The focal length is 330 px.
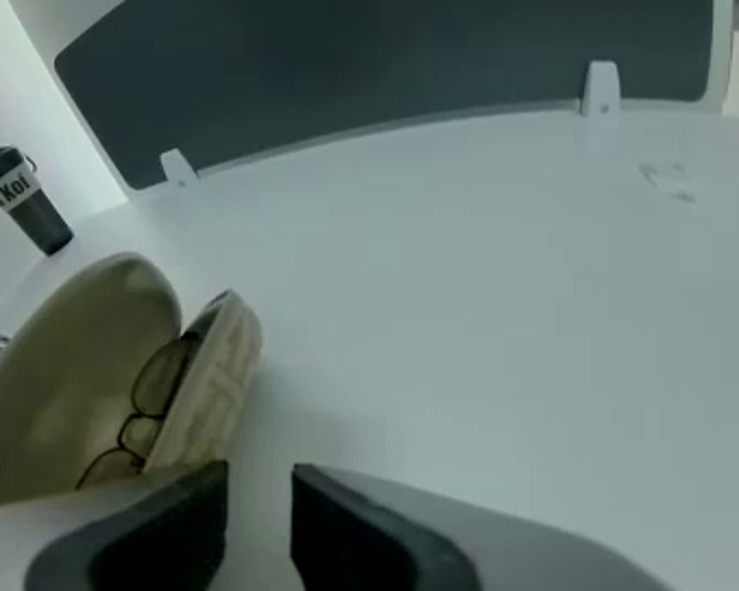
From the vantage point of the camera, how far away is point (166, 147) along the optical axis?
37.1 cm

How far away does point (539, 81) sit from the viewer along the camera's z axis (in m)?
0.32

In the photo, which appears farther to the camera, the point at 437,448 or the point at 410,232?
the point at 410,232

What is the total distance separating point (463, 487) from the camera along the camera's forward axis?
5.13 inches

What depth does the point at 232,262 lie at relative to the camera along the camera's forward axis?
260 millimetres

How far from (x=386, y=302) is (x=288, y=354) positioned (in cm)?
6.7

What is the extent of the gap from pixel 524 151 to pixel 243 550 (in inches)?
14.26

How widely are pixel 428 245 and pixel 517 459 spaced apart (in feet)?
0.47

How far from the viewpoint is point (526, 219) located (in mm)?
236

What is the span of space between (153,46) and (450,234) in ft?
1.26

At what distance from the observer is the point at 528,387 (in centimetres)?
15.7

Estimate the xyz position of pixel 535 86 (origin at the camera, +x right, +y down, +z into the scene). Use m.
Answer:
(0.190, -0.219, 0.328)

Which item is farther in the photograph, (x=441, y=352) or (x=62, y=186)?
(x=62, y=186)

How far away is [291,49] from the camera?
0.30m

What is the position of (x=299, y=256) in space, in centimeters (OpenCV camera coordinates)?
(-5.3, -3.1, 25.0)

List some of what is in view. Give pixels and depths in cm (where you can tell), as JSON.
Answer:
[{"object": "case", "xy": [55, 374]}, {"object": "bottle", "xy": [20, 203], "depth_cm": 31.5}, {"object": "dark-framed glasses", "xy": [136, 400]}]

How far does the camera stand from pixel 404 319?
194mm

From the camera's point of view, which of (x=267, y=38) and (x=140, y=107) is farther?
(x=140, y=107)
